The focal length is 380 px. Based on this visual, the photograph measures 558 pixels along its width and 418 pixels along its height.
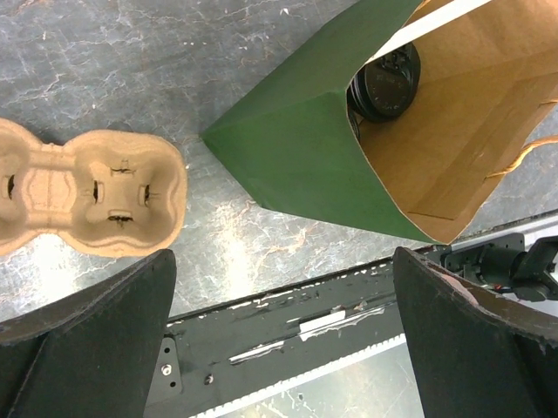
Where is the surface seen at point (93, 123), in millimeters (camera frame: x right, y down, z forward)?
(-182, -84, 373)

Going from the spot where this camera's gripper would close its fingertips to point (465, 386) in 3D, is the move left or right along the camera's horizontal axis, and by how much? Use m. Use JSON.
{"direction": "right", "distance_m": 0.043}

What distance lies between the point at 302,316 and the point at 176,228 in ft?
0.75

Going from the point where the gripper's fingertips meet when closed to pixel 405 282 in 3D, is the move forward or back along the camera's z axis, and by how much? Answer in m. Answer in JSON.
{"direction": "back", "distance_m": 0.018}

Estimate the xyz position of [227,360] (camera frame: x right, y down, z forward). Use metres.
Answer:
(-0.060, 0.180, 0.444)

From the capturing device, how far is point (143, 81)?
0.39 meters

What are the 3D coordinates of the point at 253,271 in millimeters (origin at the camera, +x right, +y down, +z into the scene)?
(-31, 75, 454)

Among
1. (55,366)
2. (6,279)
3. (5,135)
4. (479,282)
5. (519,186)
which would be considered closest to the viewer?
(55,366)

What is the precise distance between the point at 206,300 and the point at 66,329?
1.202 feet

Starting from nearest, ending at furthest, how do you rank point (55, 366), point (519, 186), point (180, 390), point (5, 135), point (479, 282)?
point (55, 366) → point (5, 135) → point (180, 390) → point (479, 282) → point (519, 186)

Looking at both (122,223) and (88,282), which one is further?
(88,282)

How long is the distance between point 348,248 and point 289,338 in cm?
14.1

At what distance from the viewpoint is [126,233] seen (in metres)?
0.33

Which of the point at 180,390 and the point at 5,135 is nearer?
the point at 5,135

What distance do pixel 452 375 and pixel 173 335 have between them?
374mm

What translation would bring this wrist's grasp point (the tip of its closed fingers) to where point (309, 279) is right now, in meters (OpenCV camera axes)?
(0.038, 0.072, 0.338)

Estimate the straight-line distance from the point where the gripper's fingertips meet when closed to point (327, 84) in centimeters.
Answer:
9.9

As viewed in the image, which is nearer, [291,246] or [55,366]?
[55,366]

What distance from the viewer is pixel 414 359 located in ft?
0.40

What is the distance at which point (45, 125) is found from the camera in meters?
0.36

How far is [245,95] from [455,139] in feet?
0.79

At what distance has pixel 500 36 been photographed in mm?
313

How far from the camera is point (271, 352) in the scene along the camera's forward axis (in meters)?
0.47

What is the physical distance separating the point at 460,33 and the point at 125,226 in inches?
13.88

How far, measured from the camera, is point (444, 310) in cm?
9.9

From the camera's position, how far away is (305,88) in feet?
0.74

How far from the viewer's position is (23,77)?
34.7 centimetres
